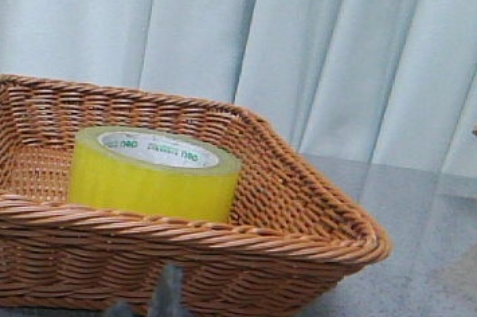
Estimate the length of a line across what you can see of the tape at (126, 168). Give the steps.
True span ≈ 10.3 cm
Edge pixels: (73, 162), (235, 182)
Apparent span = √((235 − 73)² + (182 − 162)²) = 163 px
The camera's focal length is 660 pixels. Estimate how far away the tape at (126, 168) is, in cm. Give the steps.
Depth = focal length × true span ÷ apparent span = 660 × 10.3 ÷ 163 = 41.7 cm
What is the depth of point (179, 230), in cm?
29.5
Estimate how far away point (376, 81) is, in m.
0.812
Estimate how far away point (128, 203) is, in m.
0.391
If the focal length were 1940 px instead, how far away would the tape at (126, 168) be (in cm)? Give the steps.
Depth = focal length × true span ÷ apparent span = 1940 × 10.3 ÷ 163 = 122.6 cm
